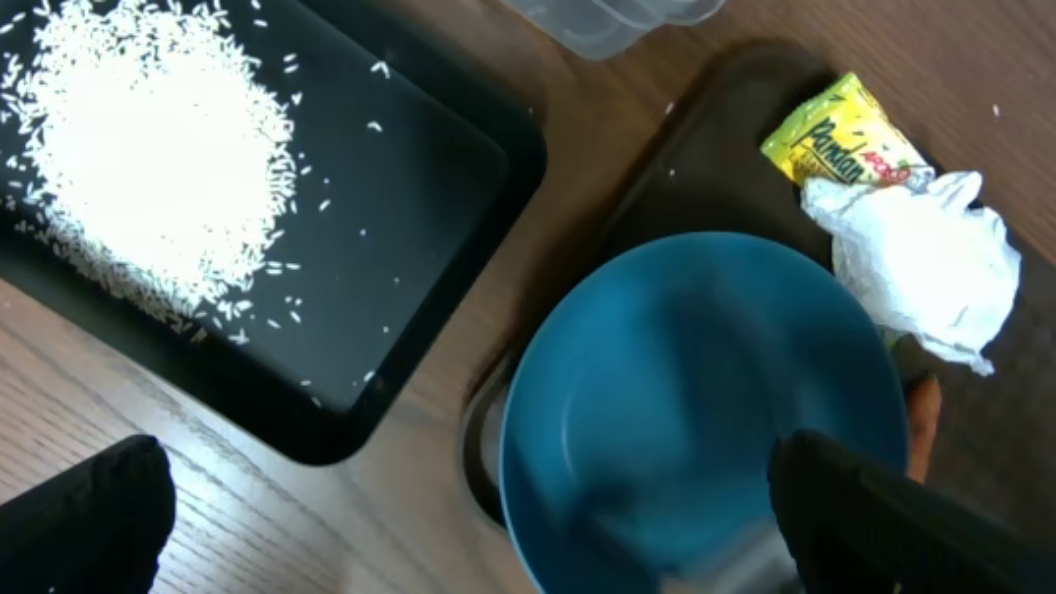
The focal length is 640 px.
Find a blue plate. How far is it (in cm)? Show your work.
Position in the image: (708, 349)
Edges: (501, 491), (862, 312)
Apparent size = √((862 - 501)² + (491 - 312)²) = 403 px
Real size ≈ 19.5 cm
Depth = focal length · real size / apparent size = 640 · 19.5 / 403 = 31.0 cm
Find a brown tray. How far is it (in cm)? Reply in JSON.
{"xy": [1009, 465], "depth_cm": 36.9}
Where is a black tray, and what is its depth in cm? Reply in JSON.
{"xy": [433, 181], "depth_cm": 32.6}
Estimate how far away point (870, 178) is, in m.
0.33
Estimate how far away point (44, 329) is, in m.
0.30
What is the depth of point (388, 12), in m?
0.32
